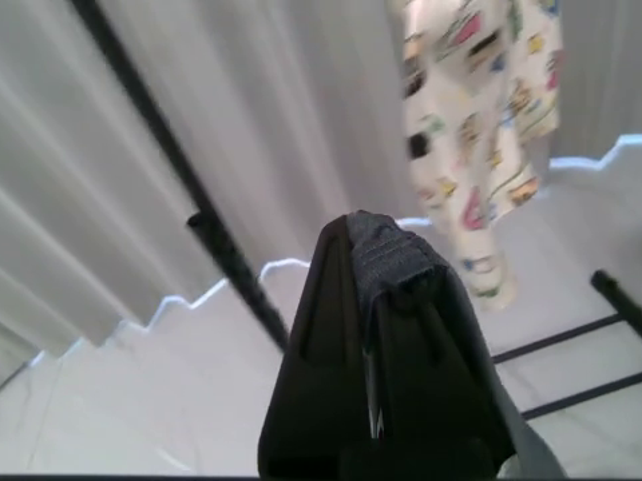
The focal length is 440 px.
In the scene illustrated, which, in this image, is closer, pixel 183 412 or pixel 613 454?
pixel 613 454

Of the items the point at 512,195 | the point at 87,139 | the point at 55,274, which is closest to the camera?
the point at 512,195

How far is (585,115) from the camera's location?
4.134 ft

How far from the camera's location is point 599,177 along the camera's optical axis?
1.308 metres

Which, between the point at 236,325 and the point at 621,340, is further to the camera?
the point at 236,325

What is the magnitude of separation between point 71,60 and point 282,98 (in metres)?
0.469

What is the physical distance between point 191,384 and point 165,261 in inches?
14.62

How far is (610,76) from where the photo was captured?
119.0 centimetres

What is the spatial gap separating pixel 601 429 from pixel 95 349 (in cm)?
139.6

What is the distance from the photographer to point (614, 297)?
102.9cm

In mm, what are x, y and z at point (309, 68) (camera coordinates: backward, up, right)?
(-1067, 418, -27)

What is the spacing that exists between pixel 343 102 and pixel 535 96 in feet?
1.980

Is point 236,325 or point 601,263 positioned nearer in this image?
point 601,263

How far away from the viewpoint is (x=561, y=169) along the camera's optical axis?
1361 millimetres

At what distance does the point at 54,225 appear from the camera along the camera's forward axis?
112.5 cm

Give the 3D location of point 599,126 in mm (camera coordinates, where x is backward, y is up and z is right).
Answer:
(-1280, 335, 817)

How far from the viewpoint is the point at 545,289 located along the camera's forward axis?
112.9cm

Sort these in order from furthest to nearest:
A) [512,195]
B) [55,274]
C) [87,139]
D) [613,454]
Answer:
[55,274]
[87,139]
[613,454]
[512,195]

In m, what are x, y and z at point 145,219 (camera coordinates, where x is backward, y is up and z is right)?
(-1.210, 0.057, -0.488)

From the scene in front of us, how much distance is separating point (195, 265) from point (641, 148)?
1407mm

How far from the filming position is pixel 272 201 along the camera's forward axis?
1272 mm

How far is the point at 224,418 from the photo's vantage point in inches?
44.34

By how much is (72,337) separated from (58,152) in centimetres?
66.2
